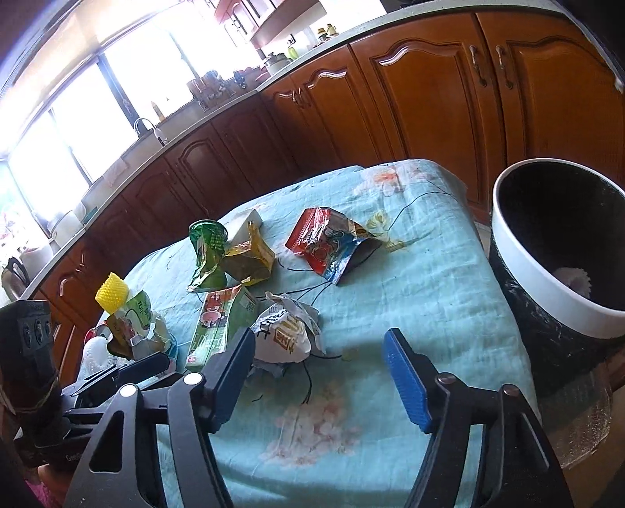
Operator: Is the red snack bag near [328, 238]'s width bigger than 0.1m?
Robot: No
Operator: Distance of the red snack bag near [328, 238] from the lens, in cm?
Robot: 21.0cm
